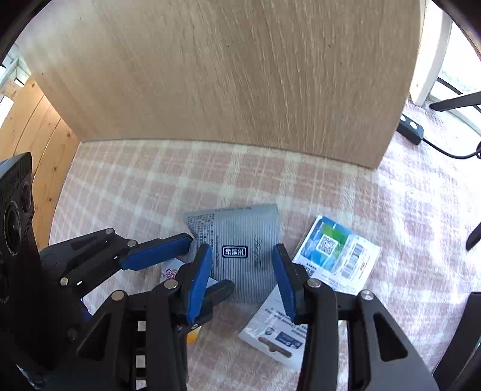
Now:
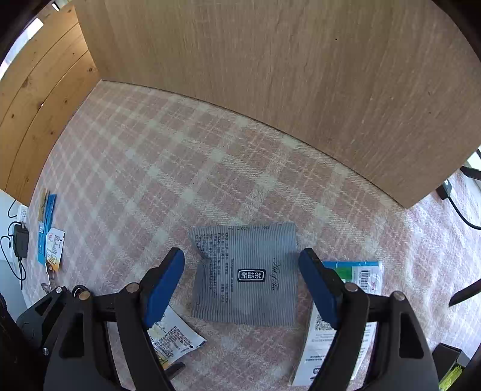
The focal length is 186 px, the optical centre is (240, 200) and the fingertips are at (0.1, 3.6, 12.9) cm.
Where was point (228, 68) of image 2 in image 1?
[168, 106]
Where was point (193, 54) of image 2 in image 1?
[140, 103]
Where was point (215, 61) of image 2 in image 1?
[157, 103]
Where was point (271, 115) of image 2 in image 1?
[216, 131]
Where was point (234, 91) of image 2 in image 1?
[180, 123]
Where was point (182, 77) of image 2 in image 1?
[140, 124]
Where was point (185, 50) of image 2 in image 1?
[133, 102]
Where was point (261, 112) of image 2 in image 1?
[208, 132]
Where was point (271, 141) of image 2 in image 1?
[224, 155]
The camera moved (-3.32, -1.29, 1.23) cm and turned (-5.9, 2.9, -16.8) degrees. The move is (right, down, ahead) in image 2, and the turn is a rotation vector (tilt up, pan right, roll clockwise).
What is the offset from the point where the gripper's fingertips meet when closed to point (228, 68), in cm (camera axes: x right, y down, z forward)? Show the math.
Same point in image 1: (168, 106)
Lens distortion: too large to triangulate
Estimated depth ≈ 11.8 cm
Right of the camera ≈ -0.9 cm
Down from the camera ≈ -10.3 cm
Offset = (right, down, depth) - fingertips = (-0.9, -10.3, 11.8) - (0.1, 3.6, 12.9) = (-1.0, -13.9, -1.1) cm
Would closing now pinch that exact spot? no
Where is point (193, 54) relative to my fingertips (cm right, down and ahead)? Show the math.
Same point in image 1: (140, 103)
Lens distortion: too large to triangulate
Estimated depth ≈ 12.0 cm
Right of the camera ≈ -4.1 cm
Down from the camera ≈ -12.6 cm
Offset = (right, down, depth) - fingertips = (-4.1, -12.6, 12.0) - (0.1, 3.6, 12.9) = (-4.2, -16.2, -0.9) cm
Would closing now pinch that exact spot? no
